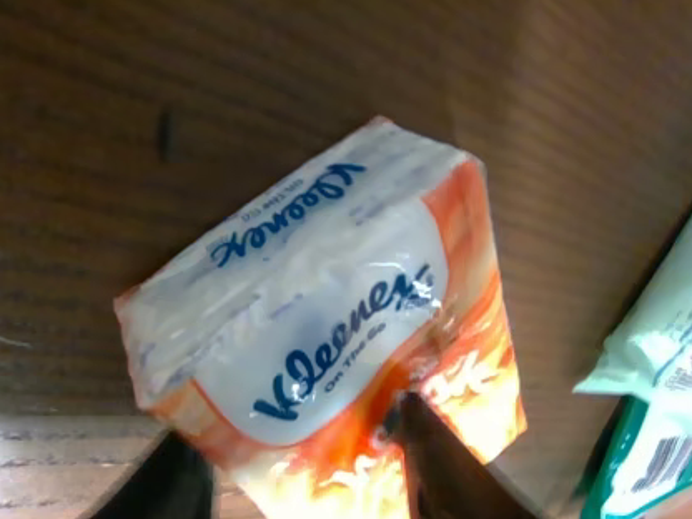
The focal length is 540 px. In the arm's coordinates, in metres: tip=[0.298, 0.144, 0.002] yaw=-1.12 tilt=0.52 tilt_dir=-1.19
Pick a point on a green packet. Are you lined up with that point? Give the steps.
Green packet: pixel (671, 448)
Where the gripper would land: (296, 445)
Error right in the picture ≈ 0.170 m
Error up in the picture ≈ -0.092 m
Picture right, in the arm's axes = (cos(yaw), sin(yaw)) = (cos(-1.12), sin(-1.12)) = (0.436, -0.900)
Picture up, in the arm's axes = (-sin(yaw), cos(yaw)) = (0.900, 0.436)
Move = error right × picture right + error up × picture up = 0.170 × (0.436, -0.900) + (-0.092) × (0.900, 0.436) = (-0.009, -0.193) m
New position = tip + move = (0.298, 0.144) + (-0.009, -0.193) = (0.289, -0.049) m
Distance to move = √((-0.009)² + (-0.193)²) = 0.193 m
Lined up (within 0.02 m)? 0.193 ≥ 0.02, so no
